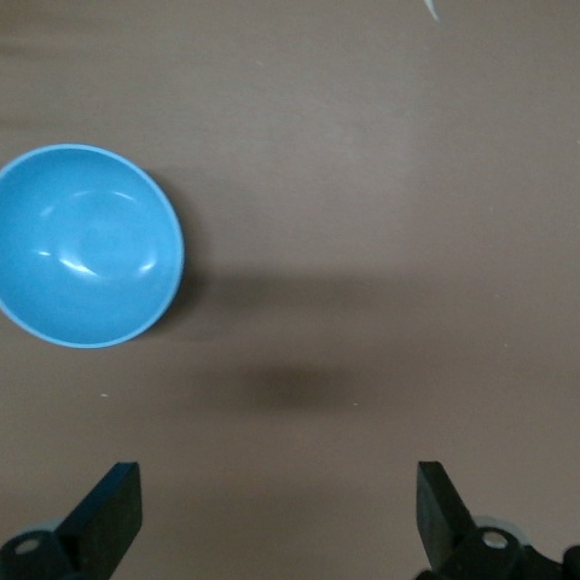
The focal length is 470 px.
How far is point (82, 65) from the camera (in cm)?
33.6
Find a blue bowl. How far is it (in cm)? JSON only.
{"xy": [79, 248], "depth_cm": 34.8}
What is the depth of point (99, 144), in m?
0.346
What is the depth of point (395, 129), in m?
0.353
